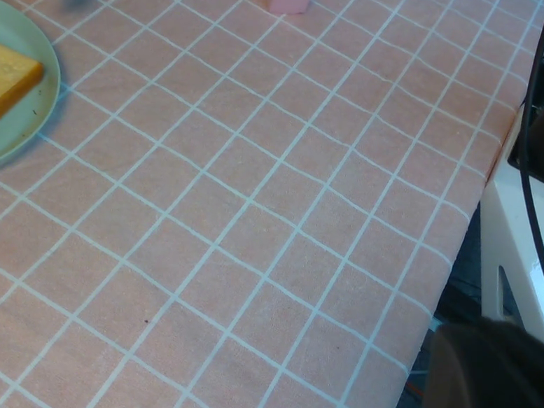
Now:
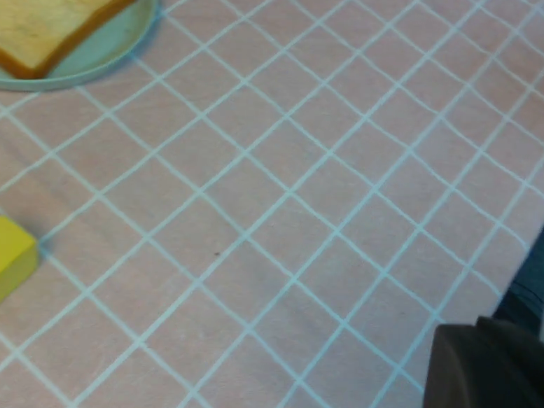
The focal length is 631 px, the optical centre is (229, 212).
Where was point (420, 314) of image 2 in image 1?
[355, 346]
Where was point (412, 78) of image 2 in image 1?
[321, 116]
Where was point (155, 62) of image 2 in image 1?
[65, 139]
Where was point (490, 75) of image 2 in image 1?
[394, 102]
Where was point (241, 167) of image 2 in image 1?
[162, 229]
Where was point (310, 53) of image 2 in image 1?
[219, 106]
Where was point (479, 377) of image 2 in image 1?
on the gripper
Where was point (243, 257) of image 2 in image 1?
[173, 319]
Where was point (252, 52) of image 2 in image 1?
[162, 113]
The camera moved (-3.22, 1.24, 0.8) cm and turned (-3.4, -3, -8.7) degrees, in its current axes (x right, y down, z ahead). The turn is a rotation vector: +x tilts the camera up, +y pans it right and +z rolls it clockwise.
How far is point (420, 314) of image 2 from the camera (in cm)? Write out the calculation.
Match in image 1: (355, 346)
Lens distortion: small
With the camera's turn undone = (355, 346) rotated by (3.4, 3, 8.7) degrees = (369, 329)
Disparity in x = 369 − 420 = -51 px
Pixels from centre = 369 − 229 = 140 px
Depth = (focal length × move right − pixels from centre × move ahead) ÷ disparity = (631 × (-3.22) − 140 × 0.8) ÷ (-51) = (-2031.82 − 112) ÷ (-51) = -2143.82 ÷ (-51) = 42.0 cm
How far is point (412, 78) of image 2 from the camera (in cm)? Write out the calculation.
Match in image 1: (321, 116)
Lens distortion: small
With the camera's turn undone = (321, 116) rotated by (3.4, 3, 8.7) degrees = (373, 94)
Disparity in x = 373 − 412 = -39 px
Pixels from centre = 373 − 229 = 144 px
Depth = (focal length × move right − pixels from centre × move ahead) ÷ disparity = (631 × (-3.22) − 144 × 0.8) ÷ (-39) = (-2031.82 − 115.2) ÷ (-39) = -2147.02 ÷ (-39) = 55.1 cm
